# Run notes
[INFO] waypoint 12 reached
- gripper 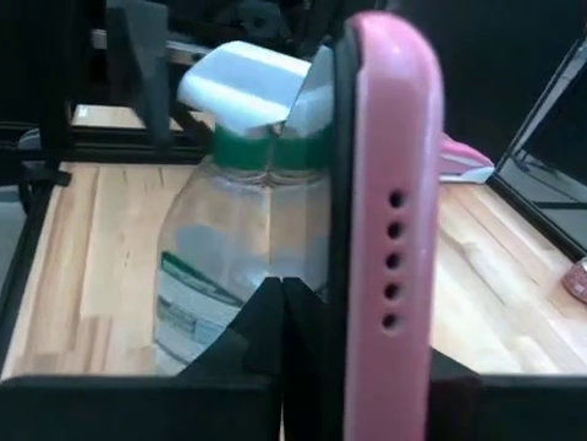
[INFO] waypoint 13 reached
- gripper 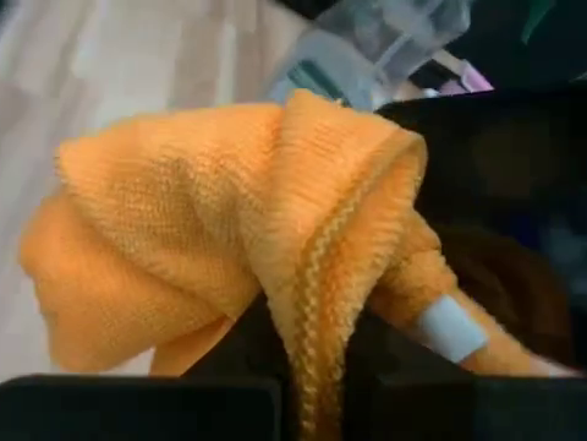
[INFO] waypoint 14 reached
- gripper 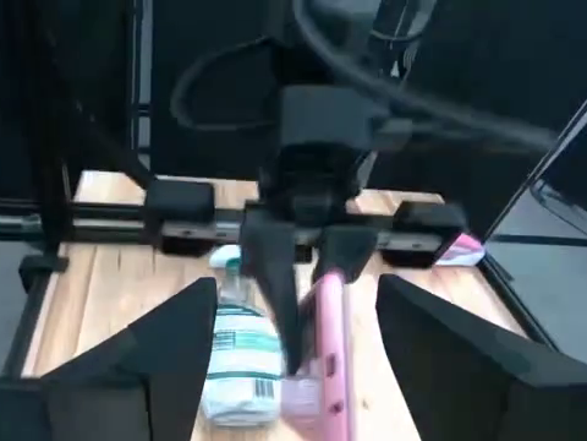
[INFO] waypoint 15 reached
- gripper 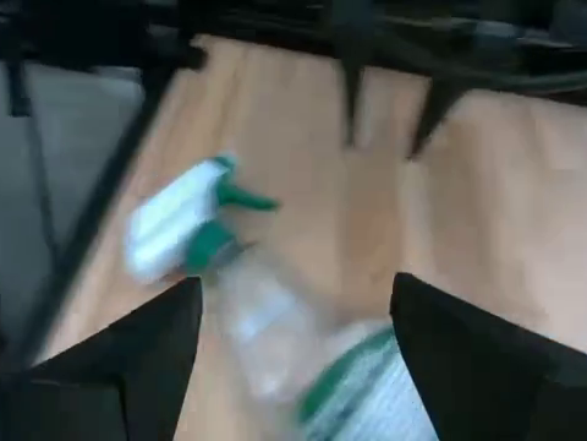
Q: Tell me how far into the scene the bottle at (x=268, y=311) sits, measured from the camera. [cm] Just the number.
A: 22
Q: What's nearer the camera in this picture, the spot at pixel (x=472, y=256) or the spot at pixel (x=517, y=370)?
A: spot at pixel (x=517, y=370)
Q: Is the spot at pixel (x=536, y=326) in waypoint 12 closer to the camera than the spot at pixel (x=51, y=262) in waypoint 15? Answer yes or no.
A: no
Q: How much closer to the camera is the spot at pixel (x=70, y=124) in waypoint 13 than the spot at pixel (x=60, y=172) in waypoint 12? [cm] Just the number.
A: 22
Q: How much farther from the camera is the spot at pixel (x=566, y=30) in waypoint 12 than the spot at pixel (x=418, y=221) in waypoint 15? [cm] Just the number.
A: 129
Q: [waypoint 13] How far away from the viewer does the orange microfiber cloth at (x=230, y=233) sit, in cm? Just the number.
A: 10
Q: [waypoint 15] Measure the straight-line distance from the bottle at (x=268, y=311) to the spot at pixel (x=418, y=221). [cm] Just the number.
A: 13
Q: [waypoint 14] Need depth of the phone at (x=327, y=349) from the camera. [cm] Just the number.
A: 15
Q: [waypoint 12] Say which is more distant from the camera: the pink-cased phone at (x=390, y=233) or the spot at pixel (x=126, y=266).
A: spot at pixel (x=126, y=266)
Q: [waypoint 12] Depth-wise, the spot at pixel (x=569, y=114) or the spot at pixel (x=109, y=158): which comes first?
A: spot at pixel (x=109, y=158)
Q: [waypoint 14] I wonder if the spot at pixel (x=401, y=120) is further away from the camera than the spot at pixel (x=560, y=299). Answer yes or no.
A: no
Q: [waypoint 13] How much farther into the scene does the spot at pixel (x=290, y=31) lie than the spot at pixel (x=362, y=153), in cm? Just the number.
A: 45
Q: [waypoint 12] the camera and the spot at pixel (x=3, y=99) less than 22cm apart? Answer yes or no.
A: no
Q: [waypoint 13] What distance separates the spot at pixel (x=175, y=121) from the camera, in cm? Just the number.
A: 10
